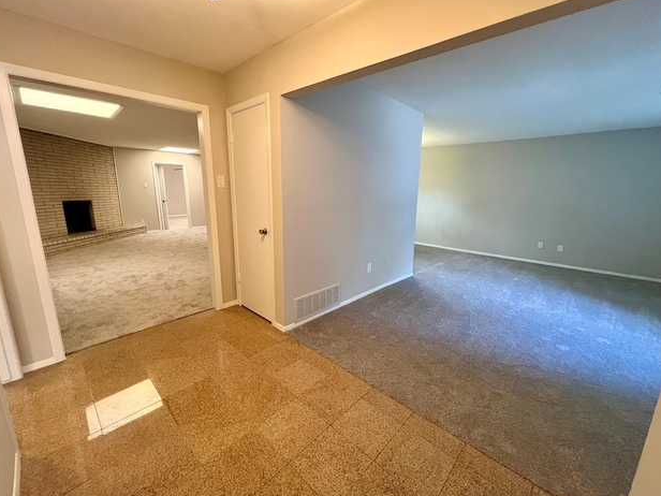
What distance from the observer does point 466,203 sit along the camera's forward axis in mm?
5998

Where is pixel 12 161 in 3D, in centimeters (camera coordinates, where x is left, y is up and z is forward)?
(214, 58, 186)

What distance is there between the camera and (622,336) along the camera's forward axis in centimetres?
262

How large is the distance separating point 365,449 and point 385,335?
122 cm

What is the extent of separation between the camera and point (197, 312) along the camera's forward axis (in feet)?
9.84

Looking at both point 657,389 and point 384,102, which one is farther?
point 384,102

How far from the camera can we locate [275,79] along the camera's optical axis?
2.26 metres

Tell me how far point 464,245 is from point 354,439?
5.58 metres

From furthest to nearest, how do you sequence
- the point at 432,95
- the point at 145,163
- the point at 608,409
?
the point at 145,163
the point at 432,95
the point at 608,409

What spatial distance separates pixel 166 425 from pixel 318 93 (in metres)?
2.74

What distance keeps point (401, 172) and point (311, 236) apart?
1.82 meters

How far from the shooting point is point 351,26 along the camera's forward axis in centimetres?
171

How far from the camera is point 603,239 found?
460 cm

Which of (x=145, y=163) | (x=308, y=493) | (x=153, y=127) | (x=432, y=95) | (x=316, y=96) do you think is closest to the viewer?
(x=308, y=493)

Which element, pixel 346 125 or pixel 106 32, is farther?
pixel 346 125

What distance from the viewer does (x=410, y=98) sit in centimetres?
324

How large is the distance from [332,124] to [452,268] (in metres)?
3.41

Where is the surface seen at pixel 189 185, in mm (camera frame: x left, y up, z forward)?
(4605, 2052, 8993)

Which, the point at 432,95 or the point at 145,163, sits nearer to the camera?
the point at 432,95

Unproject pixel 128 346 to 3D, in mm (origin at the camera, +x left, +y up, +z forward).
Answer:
(1730, -841, 2366)

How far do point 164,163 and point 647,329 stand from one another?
10.5 metres

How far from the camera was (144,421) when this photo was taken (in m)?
1.62

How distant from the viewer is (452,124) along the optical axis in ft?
14.0
